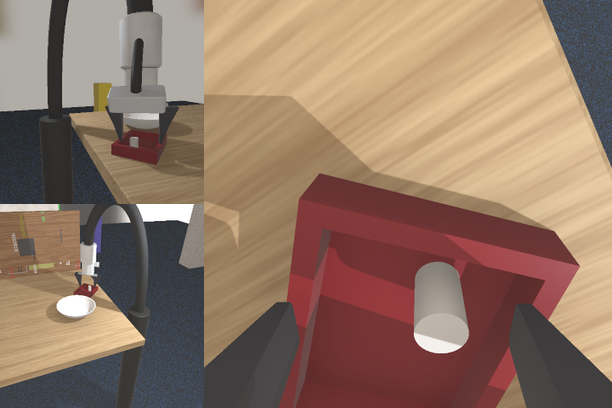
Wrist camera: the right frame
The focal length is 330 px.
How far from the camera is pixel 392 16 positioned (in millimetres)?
81

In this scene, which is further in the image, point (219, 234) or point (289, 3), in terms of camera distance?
point (219, 234)

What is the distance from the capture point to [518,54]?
0.274 feet

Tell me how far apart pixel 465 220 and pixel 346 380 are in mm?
89

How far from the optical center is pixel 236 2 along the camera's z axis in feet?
0.264

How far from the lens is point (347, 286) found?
0.114 metres

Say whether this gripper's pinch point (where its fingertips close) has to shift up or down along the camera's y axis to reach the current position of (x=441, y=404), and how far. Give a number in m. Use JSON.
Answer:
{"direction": "down", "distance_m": 0.051}

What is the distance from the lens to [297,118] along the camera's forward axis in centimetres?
9.2

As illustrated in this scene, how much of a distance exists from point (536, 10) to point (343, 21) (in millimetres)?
47

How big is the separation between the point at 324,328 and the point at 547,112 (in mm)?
105

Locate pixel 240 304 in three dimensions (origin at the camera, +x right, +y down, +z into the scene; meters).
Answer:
(-0.063, 0.038, 0.123)

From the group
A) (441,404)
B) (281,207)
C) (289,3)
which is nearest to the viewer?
(289,3)

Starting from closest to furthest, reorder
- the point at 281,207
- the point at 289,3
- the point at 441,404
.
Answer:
the point at 289,3 → the point at 281,207 → the point at 441,404

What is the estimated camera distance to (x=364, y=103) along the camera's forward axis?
9.0cm

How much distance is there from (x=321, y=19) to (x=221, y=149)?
0.155 ft

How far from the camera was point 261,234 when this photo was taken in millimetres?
109

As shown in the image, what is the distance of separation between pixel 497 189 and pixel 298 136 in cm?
6.1

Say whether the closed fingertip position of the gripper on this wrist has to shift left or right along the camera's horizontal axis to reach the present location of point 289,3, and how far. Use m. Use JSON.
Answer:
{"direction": "left", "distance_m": 0.028}

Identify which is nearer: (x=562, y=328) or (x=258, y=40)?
(x=258, y=40)

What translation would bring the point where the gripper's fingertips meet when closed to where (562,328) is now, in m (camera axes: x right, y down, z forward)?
(0.059, 0.012, 0.028)

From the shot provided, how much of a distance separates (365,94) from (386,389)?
11.7 centimetres

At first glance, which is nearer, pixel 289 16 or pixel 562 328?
pixel 289 16

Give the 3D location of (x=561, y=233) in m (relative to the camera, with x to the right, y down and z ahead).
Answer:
(0.049, 0.010, 0.105)

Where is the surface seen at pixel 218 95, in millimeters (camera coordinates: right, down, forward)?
(-52, -30, 90)

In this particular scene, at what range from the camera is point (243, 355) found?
0.241ft

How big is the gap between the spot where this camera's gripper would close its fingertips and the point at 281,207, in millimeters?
52

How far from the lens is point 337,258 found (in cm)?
10.9
